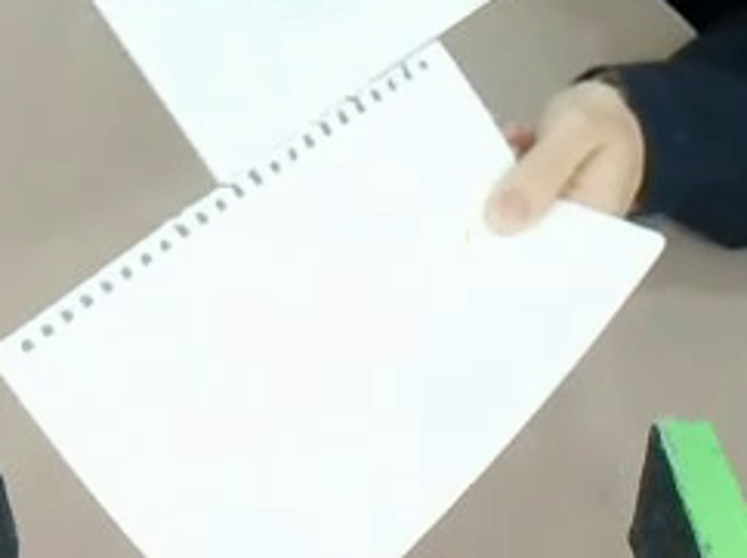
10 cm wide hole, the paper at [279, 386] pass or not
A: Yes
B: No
B
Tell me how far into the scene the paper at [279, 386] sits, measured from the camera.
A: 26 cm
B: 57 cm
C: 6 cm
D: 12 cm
B
